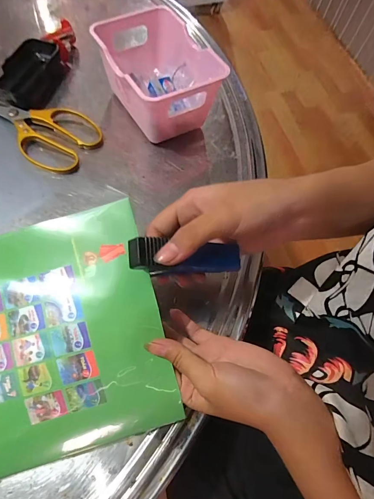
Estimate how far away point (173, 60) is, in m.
0.336
